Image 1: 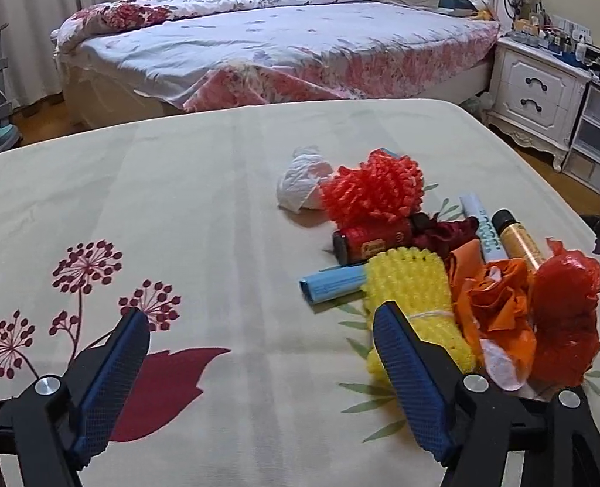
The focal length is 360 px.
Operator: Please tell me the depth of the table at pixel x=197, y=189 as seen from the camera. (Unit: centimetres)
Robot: 29.3
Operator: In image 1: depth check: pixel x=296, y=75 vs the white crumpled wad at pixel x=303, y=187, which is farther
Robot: pixel x=296, y=75
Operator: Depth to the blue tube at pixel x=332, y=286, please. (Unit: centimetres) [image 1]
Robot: 20.9
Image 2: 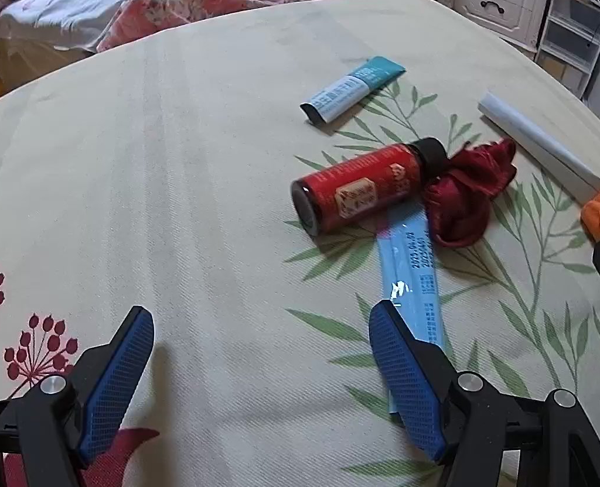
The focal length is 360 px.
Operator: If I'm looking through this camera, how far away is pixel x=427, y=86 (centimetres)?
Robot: 20.9
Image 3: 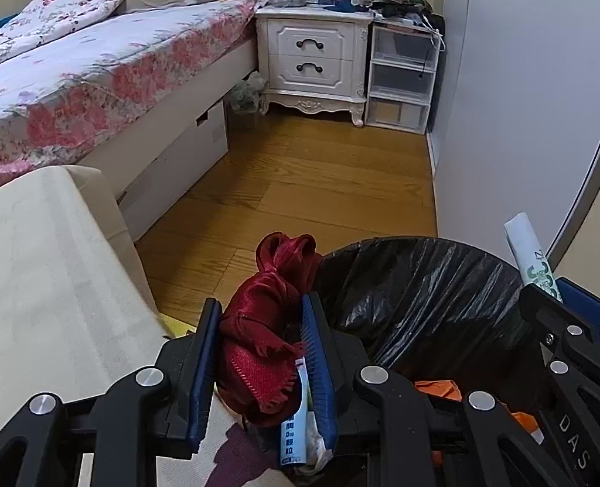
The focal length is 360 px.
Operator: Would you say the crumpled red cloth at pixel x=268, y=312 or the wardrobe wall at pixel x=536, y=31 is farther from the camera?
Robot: wardrobe wall
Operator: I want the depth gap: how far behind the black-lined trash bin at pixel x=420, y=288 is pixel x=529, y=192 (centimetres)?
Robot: 18.2
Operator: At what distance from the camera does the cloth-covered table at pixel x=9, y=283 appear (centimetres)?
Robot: 17.2
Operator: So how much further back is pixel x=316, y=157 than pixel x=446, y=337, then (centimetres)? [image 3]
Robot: 118.3
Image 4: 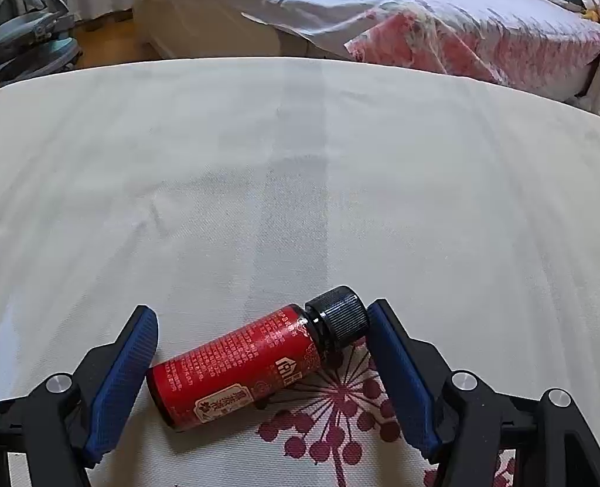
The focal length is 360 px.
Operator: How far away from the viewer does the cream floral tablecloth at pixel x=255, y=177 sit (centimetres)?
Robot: 17.5
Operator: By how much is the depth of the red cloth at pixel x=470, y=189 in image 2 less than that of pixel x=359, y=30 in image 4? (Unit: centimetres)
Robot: 27.5
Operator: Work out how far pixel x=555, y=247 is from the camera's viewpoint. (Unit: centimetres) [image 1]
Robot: 16.8
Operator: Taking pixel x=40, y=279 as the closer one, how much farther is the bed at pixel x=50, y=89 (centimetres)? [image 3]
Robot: 37.6
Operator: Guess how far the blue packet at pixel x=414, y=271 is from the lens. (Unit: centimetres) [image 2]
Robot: 13.1
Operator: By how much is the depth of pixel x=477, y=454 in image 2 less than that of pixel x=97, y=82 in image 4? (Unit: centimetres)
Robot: 17.7
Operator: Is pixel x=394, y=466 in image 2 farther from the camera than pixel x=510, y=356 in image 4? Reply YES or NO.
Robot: NO
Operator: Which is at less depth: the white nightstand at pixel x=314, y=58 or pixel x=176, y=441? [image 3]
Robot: pixel x=176, y=441
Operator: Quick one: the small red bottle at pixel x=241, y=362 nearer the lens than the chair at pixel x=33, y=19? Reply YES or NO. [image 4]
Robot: YES
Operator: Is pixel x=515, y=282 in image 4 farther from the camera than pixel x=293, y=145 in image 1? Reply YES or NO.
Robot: NO
